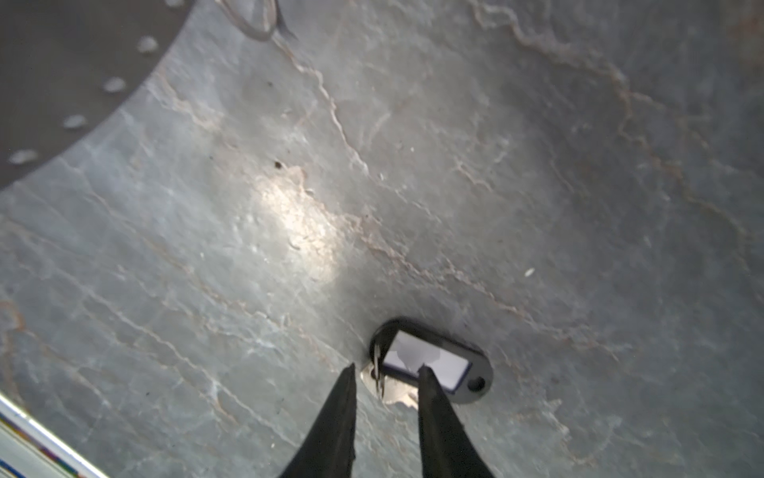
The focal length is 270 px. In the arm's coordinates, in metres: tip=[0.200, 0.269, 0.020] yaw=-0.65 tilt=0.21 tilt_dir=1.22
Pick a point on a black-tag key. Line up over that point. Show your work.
Black-tag key: pixel (439, 362)
Going straight down, the gripper lands at: (383, 368)
Error right in the image ≈ 0.021 m
Error up in the image ≈ 0.004 m
Image right, in the arm's axes = (cos(yaw), sin(yaw)) = (cos(-0.65), sin(-0.65)) = (0.796, -0.605)
Image up, in the arm's axes = (-sin(yaw), cos(yaw)) = (0.605, 0.796)
Move = error right × image right + error up × image up = 0.021 × (0.796, -0.605) + 0.004 × (0.605, 0.796) = (0.019, -0.010) m
New position = tip + move = (0.200, 0.269) + (0.019, -0.010) = (0.219, 0.259) m
Distance to move = √(0.019² + (-0.010)²) = 0.021 m
Lined up before moving (within 0.02 m)? 0.021 ≥ 0.02, so no
